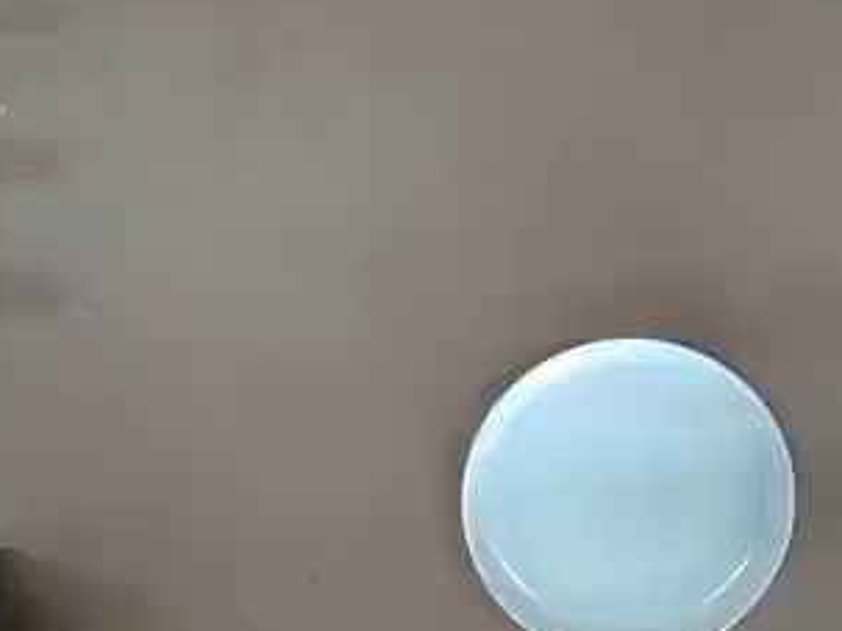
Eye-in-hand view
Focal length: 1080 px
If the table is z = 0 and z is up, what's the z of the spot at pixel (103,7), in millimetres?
0

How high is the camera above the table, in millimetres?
605

